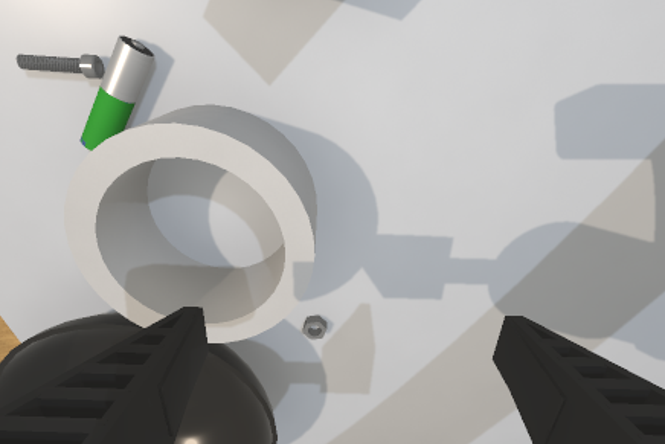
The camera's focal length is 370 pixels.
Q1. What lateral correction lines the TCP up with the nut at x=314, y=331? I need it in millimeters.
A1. Close to 14 millimeters left.

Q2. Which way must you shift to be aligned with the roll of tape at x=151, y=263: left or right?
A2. From what I can see, left.

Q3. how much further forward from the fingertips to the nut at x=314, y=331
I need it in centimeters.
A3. About 9.0 centimeters, forward only.

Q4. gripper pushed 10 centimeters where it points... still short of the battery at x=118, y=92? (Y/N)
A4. N

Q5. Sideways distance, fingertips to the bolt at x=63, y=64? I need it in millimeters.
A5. 119 millimeters left or so.

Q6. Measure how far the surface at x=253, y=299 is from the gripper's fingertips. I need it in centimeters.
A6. 7.2 centimeters.

